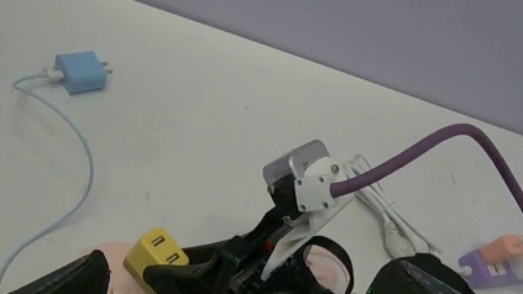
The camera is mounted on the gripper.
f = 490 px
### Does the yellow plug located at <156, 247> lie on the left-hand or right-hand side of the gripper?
left

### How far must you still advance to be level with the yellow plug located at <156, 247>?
approx. 139 millimeters

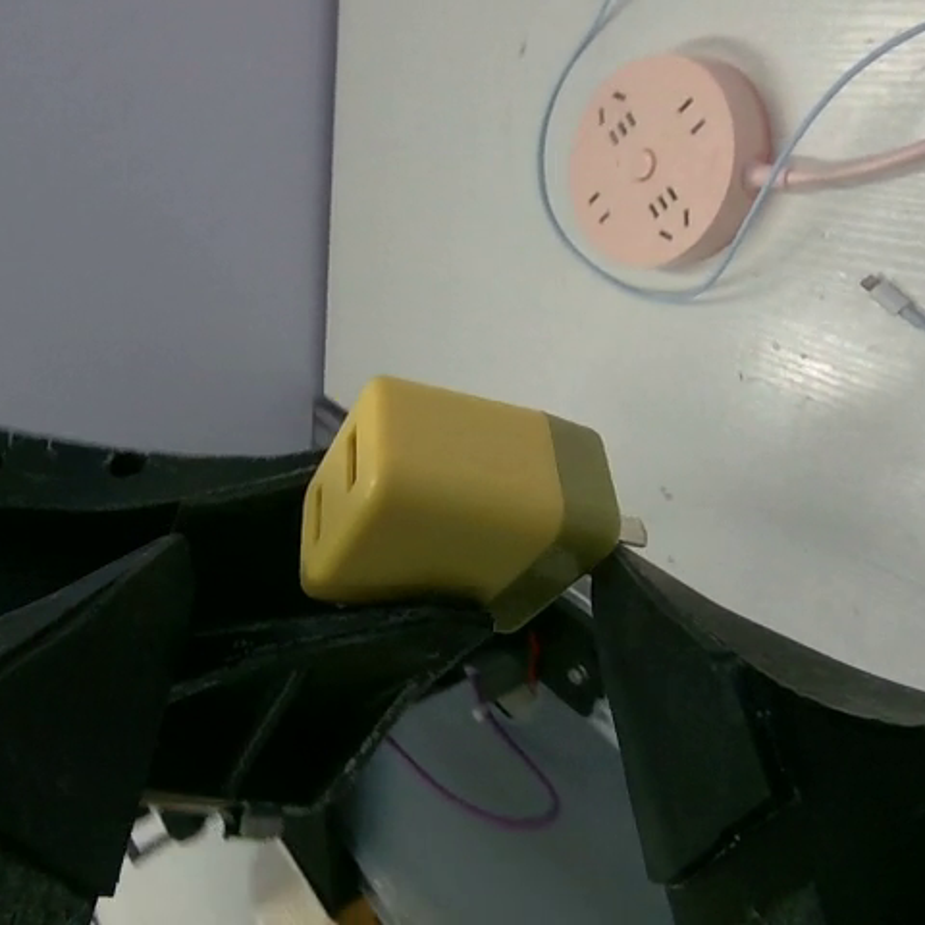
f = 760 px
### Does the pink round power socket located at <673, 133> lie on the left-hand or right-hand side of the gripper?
right

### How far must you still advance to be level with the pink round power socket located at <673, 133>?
approx. 267 millimeters

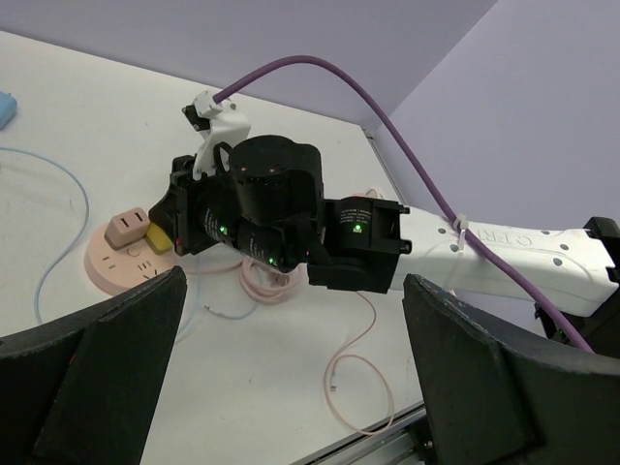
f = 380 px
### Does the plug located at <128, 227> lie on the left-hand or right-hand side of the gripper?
left

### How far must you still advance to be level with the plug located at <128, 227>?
approx. 200 millimeters

